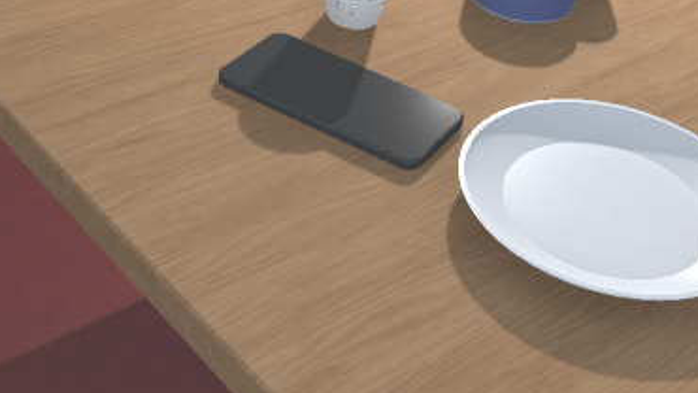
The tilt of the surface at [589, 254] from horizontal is 0 deg.
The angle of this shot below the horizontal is 39 deg.
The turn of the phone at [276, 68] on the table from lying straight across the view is 32 deg.
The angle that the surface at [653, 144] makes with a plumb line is 67 deg.
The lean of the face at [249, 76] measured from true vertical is 89 deg.
